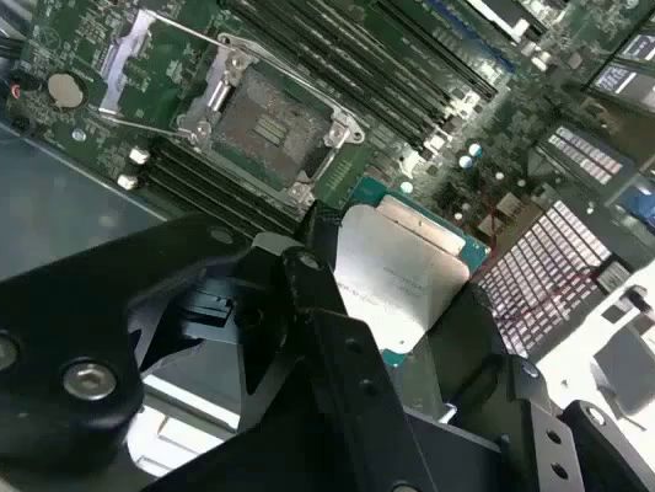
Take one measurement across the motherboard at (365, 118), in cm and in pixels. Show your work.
Actual size ≈ 34.1 cm
Edges: (16, 118), (556, 118)
Apparent size = 556 - 16 = 540 px
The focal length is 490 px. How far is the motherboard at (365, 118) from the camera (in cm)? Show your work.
Depth = focal length × actual size / apparent size = 490 × 34.1 / 540 = 30.9 cm
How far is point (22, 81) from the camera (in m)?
0.28
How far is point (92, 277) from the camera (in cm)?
8.0
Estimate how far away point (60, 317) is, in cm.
6.9
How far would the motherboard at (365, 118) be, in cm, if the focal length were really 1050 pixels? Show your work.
Depth = focal length × actual size / apparent size = 1050 × 34.1 / 540 = 66.3 cm
